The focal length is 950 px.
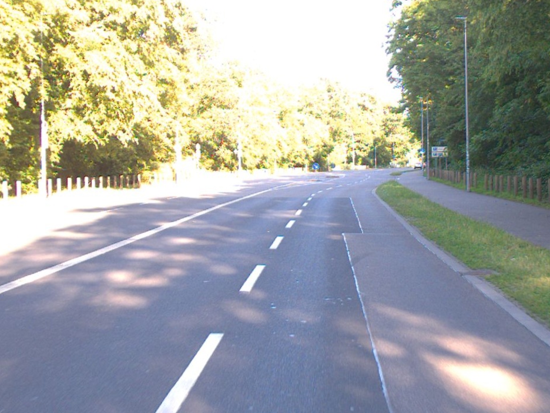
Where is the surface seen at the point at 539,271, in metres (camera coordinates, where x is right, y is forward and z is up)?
(3.77, 13.40, -0.89)

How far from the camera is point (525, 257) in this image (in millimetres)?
15147

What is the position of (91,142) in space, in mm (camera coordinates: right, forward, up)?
(-9927, 52331, 3328)

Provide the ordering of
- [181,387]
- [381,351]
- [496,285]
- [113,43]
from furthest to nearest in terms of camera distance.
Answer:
1. [113,43]
2. [496,285]
3. [381,351]
4. [181,387]

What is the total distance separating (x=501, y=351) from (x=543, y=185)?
27.2 m

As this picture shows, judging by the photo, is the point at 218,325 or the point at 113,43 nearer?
the point at 218,325

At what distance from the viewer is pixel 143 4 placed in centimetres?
5045

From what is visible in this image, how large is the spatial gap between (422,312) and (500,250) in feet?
21.4

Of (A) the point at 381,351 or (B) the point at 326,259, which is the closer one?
(A) the point at 381,351

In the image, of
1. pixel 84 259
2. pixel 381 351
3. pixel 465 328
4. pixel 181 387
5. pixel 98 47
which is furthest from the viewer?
pixel 98 47

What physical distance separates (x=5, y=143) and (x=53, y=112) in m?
5.80

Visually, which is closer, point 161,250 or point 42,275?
point 42,275

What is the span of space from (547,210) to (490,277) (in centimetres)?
1758

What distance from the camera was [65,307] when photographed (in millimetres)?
10524

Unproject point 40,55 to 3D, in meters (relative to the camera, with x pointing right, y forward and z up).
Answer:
(-10.68, 43.86, 6.58)

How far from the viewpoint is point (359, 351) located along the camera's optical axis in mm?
8004

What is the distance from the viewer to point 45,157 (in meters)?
46.9

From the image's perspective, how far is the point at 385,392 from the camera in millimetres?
6614

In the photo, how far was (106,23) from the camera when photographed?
5104 centimetres

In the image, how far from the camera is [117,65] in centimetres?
4915

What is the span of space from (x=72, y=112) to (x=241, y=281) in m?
40.3

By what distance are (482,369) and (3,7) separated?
33.7 m

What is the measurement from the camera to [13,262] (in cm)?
1549
